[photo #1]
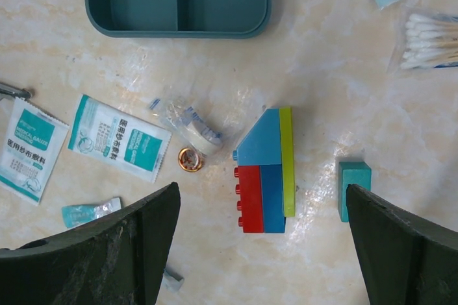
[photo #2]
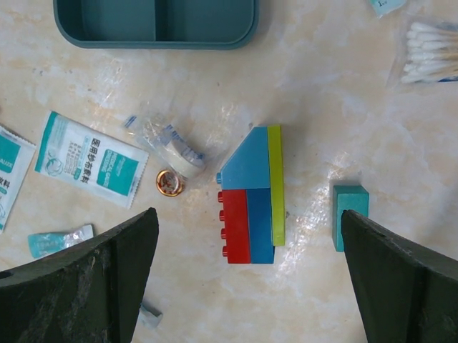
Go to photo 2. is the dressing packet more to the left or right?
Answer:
left
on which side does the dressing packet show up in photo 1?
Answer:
left
